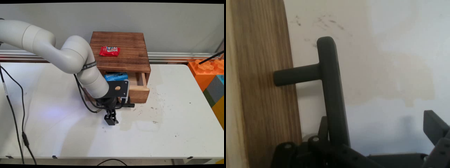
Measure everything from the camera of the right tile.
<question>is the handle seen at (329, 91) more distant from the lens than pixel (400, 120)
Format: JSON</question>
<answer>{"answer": false}</answer>
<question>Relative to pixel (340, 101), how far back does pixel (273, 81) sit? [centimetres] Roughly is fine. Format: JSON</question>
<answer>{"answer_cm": 2}</answer>
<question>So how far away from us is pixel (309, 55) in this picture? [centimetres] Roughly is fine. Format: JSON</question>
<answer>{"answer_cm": 25}</answer>
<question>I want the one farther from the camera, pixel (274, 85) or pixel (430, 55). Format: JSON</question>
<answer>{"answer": "pixel (430, 55)"}</answer>
